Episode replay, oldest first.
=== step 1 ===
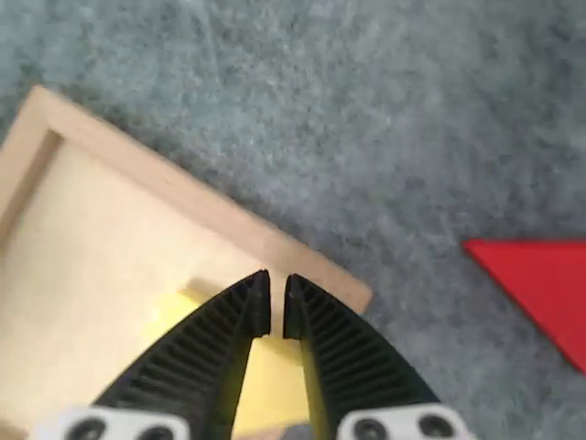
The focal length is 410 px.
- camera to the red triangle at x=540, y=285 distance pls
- 5.4 in or so.
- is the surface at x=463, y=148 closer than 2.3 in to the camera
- No.
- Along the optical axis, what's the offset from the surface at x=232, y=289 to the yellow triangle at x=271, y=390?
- The yellow triangle at x=271, y=390 is farther by 0.9 in.
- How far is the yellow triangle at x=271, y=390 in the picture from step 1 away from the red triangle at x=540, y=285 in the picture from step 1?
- roughly 3.7 in
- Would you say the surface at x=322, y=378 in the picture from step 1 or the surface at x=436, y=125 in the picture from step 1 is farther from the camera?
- The surface at x=436, y=125 in the picture from step 1 is the farther one.
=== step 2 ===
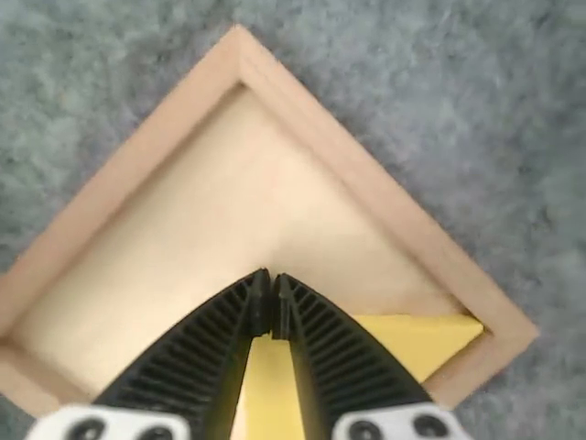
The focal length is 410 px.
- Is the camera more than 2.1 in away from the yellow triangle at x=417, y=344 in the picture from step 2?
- Yes.
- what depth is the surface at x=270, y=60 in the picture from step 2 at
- Maybe 4.1 in.
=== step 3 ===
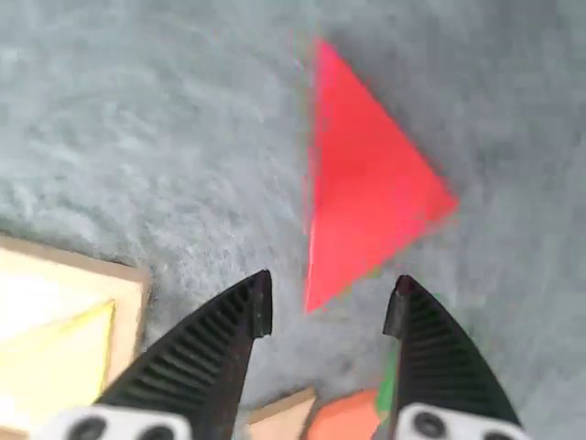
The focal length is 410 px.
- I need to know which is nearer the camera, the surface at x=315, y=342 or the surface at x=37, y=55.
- It looks like the surface at x=37, y=55 is nearer.
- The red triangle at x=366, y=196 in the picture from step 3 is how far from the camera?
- 5.8 in or so.
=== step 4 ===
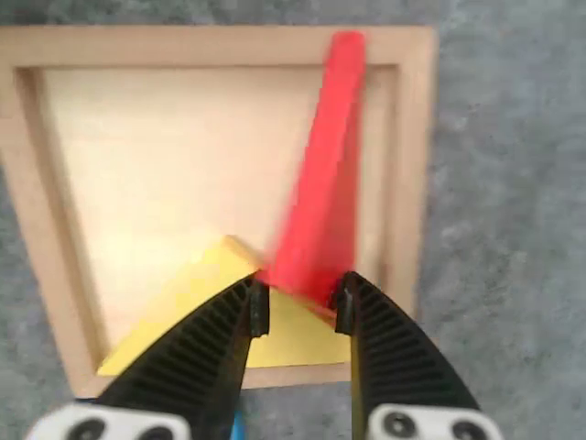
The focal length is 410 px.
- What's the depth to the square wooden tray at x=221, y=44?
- Approximately 4.8 in.
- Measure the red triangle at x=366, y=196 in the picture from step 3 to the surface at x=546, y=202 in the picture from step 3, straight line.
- It's about 2.4 in.
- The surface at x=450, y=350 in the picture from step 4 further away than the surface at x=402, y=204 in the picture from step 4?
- Yes.
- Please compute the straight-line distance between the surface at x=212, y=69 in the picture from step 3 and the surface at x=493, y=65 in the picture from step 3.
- Roughly 3.4 in.
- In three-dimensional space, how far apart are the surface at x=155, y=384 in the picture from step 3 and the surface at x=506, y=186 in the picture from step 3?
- Roughly 5.0 in in a straight line.
